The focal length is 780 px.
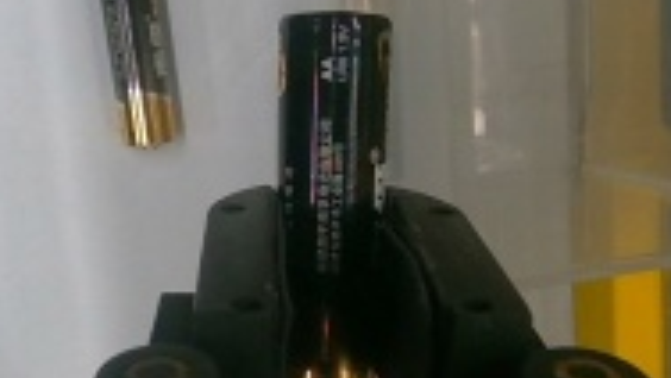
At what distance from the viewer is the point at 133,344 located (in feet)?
0.72

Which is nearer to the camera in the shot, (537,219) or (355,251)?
(355,251)

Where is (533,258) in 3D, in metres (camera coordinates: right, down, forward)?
(0.060, 0.022, 0.245)

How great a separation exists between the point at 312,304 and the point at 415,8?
5.88 inches

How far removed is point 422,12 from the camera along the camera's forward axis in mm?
225

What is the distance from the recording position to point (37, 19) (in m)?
0.20

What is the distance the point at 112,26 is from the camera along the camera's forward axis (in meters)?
0.19

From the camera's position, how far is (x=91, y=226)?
0.688ft

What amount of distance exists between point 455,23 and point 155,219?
0.10 metres

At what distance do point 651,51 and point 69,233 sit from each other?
0.17m

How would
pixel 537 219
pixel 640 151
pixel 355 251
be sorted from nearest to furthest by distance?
pixel 355 251, pixel 640 151, pixel 537 219

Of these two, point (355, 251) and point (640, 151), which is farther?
point (640, 151)

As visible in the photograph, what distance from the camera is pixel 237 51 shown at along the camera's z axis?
0.698 ft

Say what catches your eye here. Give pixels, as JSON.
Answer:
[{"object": "black cylindrical battery", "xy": [333, 130]}]

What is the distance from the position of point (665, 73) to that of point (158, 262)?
14.6 cm

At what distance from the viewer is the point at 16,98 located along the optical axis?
0.20 meters

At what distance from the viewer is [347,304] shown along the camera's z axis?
0.09m

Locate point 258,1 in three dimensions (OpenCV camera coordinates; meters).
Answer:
(-0.021, -0.051, 0.213)
